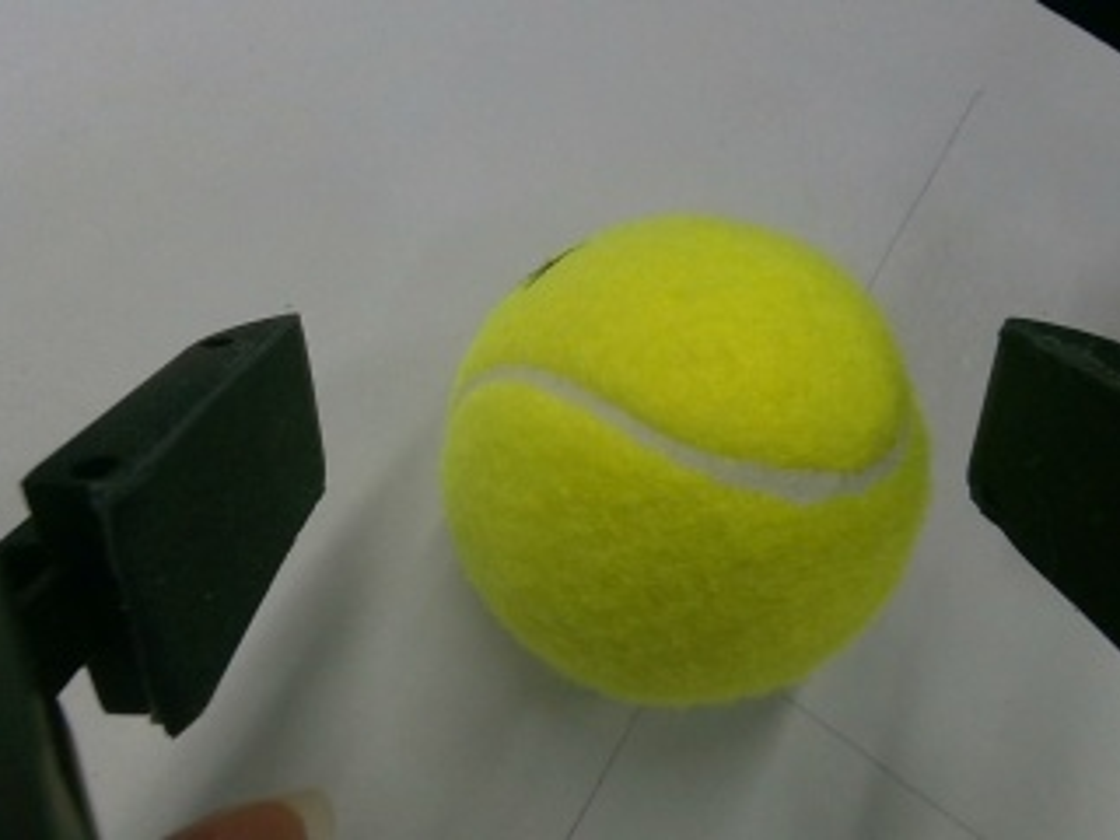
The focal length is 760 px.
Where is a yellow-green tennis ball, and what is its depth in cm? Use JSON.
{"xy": [687, 442], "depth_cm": 7.8}
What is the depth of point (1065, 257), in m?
0.202
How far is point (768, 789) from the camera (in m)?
0.127
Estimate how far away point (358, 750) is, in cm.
11.3
